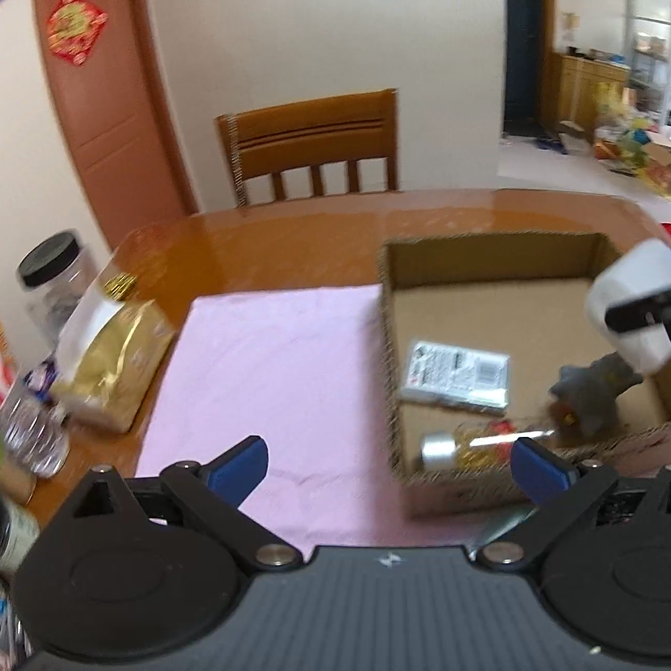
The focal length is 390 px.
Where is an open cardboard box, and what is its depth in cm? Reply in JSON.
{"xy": [498, 244], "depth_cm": 38.2}
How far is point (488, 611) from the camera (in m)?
0.046
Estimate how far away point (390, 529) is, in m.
0.256
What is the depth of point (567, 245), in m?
0.383
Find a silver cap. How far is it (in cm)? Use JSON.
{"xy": [439, 451], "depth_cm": 23.9}
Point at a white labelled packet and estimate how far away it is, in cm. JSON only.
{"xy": [456, 374], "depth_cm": 30.8}
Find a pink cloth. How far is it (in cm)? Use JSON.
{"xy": [290, 364], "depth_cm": 36.3}
